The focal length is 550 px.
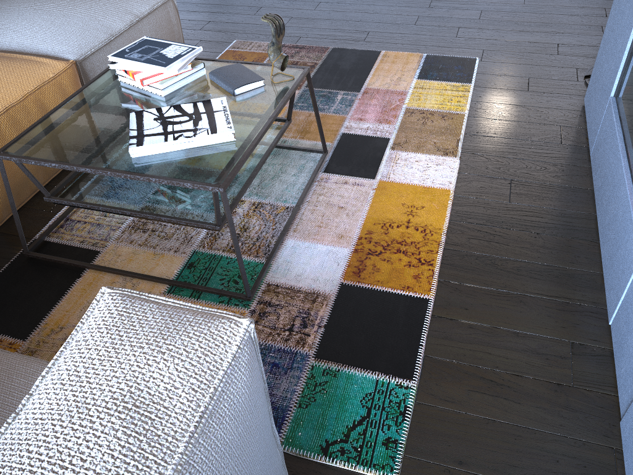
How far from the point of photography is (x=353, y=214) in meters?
1.98

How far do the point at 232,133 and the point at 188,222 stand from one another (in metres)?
0.30

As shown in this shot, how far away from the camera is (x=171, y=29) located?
2.91 meters

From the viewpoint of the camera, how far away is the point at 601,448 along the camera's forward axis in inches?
51.0

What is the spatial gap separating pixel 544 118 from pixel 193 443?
2243 millimetres

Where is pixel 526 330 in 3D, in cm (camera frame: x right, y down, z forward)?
(60, 25, 156)

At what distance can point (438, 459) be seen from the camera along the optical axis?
129 centimetres

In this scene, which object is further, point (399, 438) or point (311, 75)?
point (311, 75)

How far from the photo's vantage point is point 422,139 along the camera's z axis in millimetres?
2328

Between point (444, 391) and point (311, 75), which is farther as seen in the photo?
point (311, 75)

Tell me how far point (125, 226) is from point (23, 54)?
1.02m

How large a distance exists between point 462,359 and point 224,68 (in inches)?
49.7

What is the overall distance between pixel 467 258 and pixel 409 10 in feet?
7.49

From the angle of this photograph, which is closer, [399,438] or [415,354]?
[399,438]

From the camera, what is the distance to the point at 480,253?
71.2 inches

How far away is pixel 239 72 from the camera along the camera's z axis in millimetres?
1926

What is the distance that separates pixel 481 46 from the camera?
9.95 feet

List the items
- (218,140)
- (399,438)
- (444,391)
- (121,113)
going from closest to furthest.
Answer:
(399,438) < (444,391) < (218,140) < (121,113)

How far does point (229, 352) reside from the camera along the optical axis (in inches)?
30.2

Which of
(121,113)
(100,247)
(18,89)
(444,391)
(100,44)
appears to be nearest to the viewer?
(444,391)

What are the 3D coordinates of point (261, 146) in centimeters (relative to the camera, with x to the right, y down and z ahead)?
(-20, -35, 200)

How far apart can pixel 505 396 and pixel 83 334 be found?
1060 mm

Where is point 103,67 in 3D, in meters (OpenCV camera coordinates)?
(-0.95, -0.78, 2.45)
